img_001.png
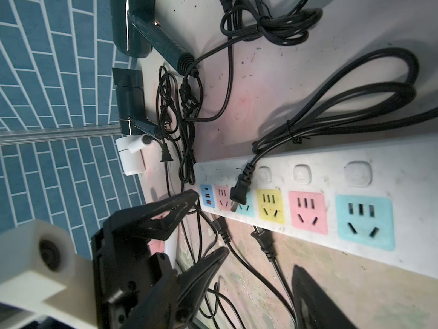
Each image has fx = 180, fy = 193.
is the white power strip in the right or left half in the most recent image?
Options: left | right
right

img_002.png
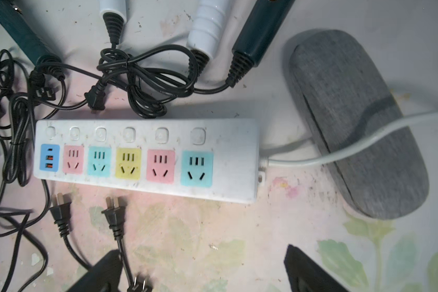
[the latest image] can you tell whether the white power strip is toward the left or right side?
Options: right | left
left

